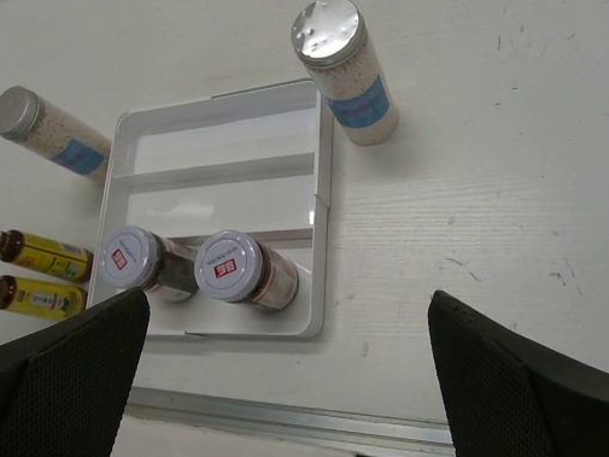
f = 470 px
(1) Is it the case that the surface at column 107, row 17 is closer to the camera than the surface at column 183, row 188?
A: No
B: Yes
Solution: A
(2) Does the camera see the surface at column 136, row 356 at a greater distance than the surface at column 244, row 181?
A: No
B: Yes
Solution: A
(3) Give me the depth of the surface at column 53, row 338.
A: 20.1 cm
B: 14.2 cm
C: 10.0 cm
Solution: C
(4) How far off is the surface at column 116, row 300 from whoever took this picture?
A: 12.9 cm
B: 24.1 cm
C: 3.7 cm
D: 6.9 cm
Solution: A
(5) What is the distance between the camera and the surface at column 410, row 359?
A: 141.5 cm
B: 260.1 cm
C: 76.9 cm
D: 41.8 cm
Solution: D
(6) The surface at column 107, row 17 to the surface at column 136, row 356, how far?
A: 315.9 cm
B: 73.8 cm
C: 653.5 cm
D: 152.7 cm
Solution: B
(7) Report the point-to-point distance between the surface at column 116, row 300 and the surface at column 244, row 181.
A: 41.4 cm
B: 81.8 cm
Solution: A
